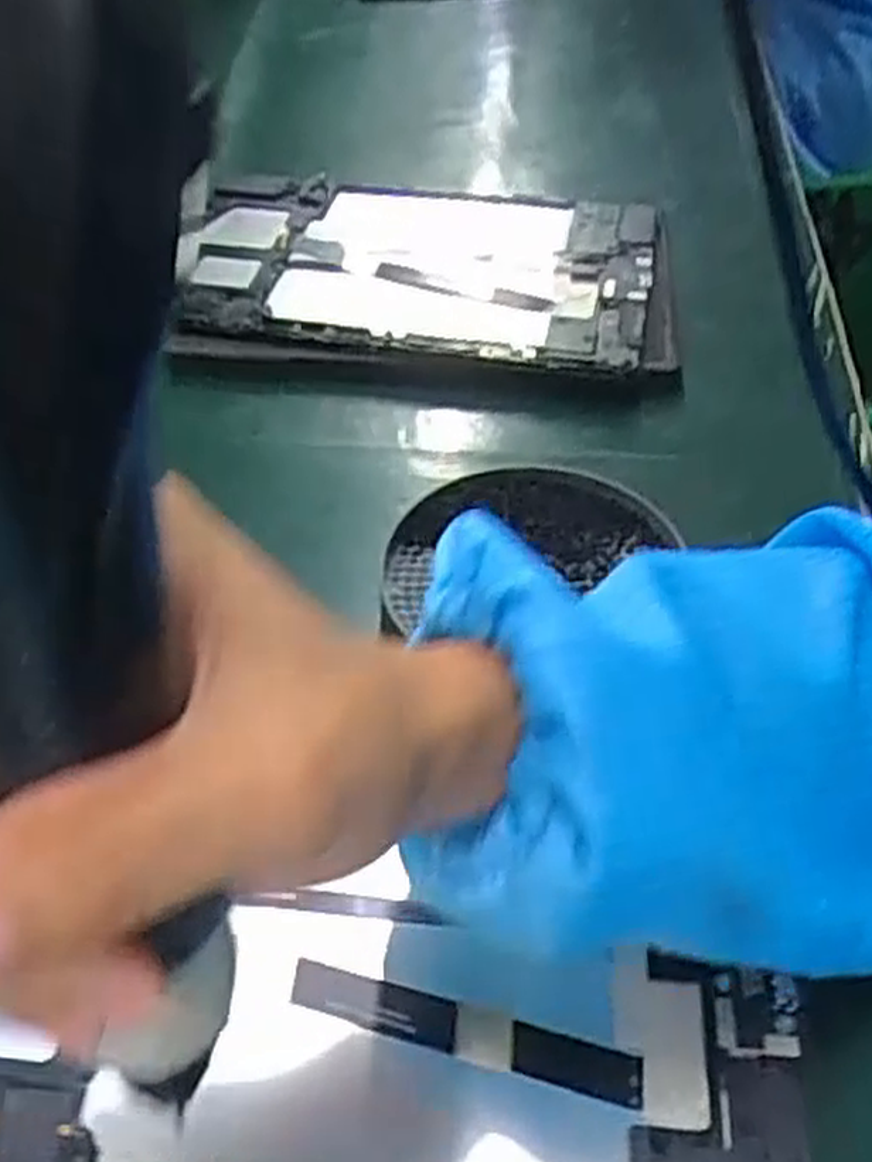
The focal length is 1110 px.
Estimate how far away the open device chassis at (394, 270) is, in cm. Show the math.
Edges: (181, 263), (671, 295)
Physical span: about 24.9 cm
Span in pixels = sqrt((671 - 181)^2 + (295 - 263)^2) = 491 px
Depth = focal length * physical span / span in pixels = 1110 * 24.9 / 491 = 56.3 cm
